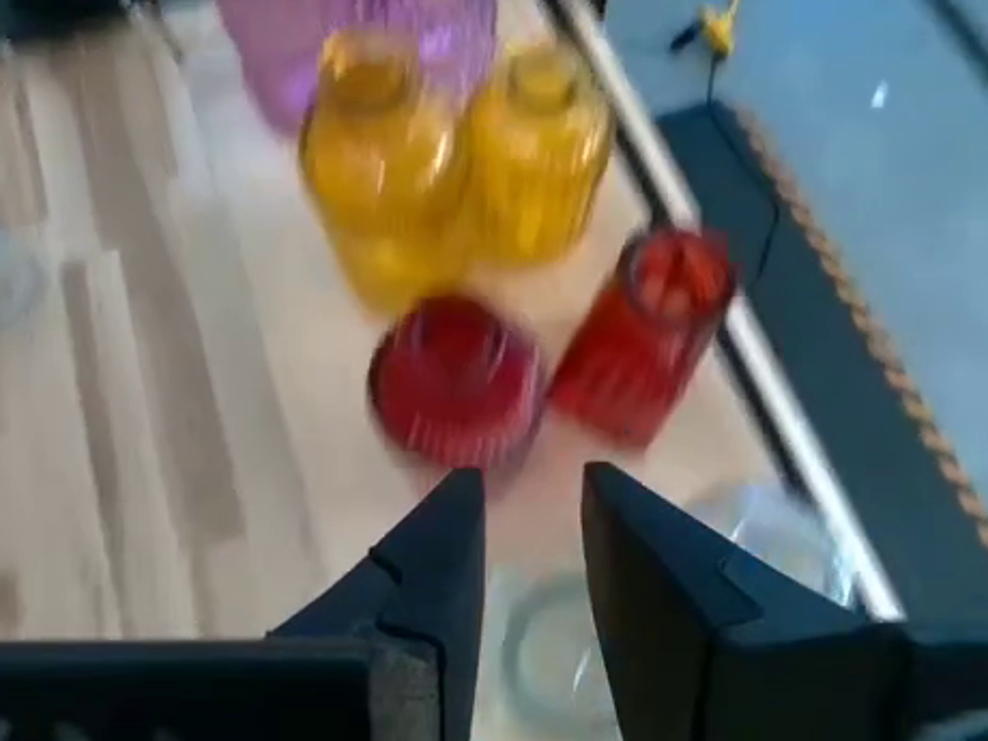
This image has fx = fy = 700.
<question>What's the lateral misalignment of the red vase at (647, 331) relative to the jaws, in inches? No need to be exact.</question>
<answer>Right: 2 in.</answer>
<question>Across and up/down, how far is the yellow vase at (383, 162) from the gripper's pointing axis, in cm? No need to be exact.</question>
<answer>Left: 4 cm, then up: 4 cm.</answer>
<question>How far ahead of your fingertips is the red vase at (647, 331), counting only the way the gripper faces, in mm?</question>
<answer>About 118 mm.</answer>
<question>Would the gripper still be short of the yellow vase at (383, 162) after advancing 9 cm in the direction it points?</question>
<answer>Yes.</answer>
